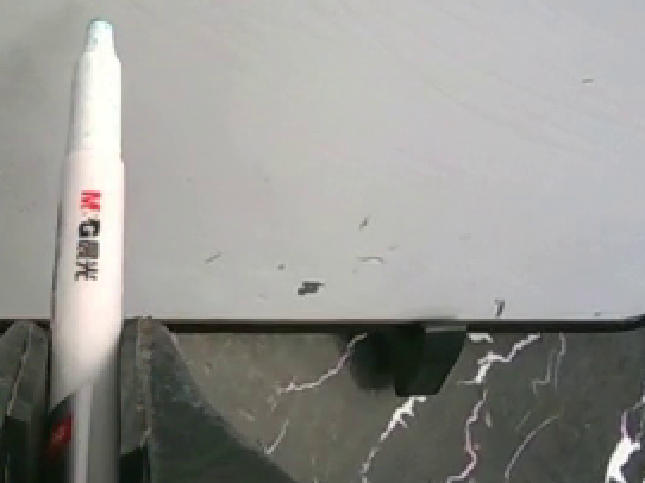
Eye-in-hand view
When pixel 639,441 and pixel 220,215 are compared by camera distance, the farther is pixel 639,441.
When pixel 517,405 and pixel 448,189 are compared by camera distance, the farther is pixel 517,405.
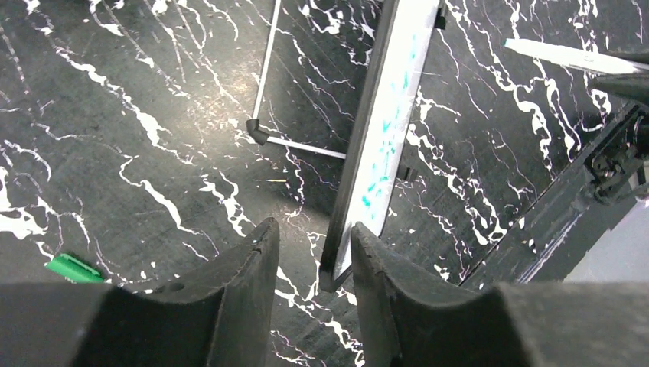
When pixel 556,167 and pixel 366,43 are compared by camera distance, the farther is pixel 556,167.
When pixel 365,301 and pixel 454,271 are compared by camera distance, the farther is pixel 454,271.
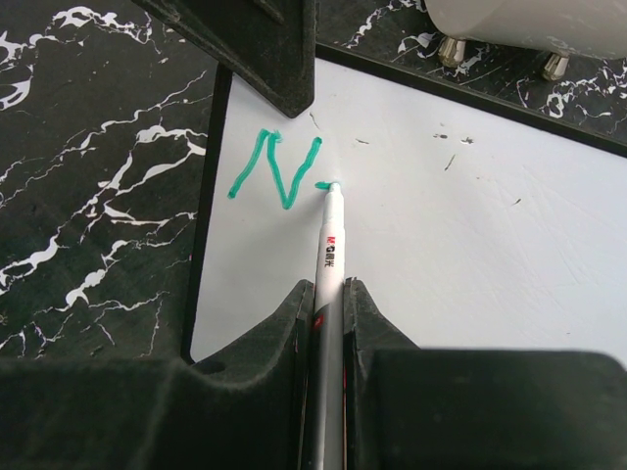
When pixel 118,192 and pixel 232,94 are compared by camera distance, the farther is pixel 118,192.
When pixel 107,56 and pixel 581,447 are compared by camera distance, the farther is pixel 107,56.
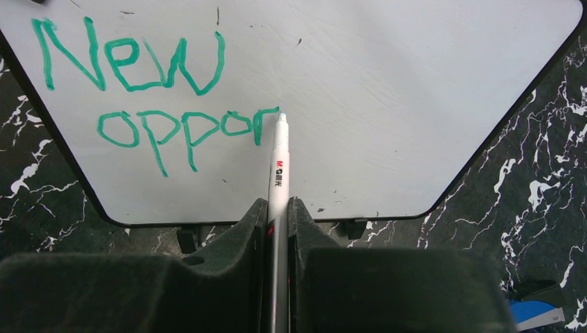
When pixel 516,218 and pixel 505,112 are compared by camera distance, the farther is pixel 516,218.
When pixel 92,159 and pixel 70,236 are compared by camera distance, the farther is pixel 70,236.
